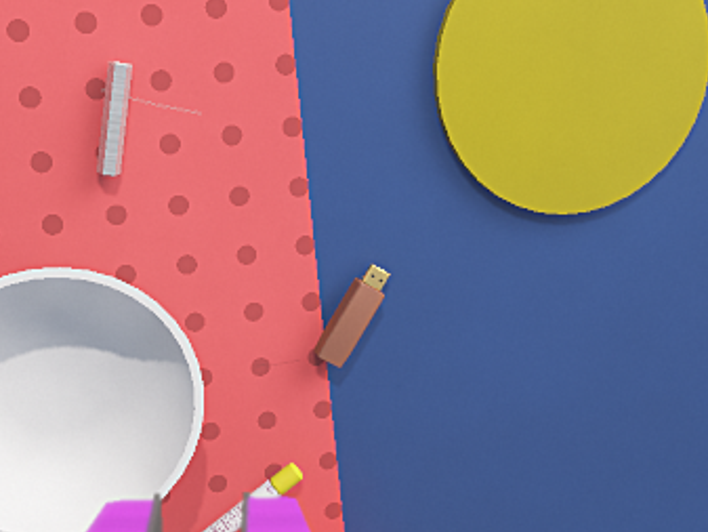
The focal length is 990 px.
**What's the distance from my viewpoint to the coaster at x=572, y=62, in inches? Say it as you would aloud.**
Fourteen inches.

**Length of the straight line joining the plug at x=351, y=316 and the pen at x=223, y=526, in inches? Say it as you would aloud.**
Four inches.

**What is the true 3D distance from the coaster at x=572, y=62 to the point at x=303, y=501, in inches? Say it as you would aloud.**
Seven inches.

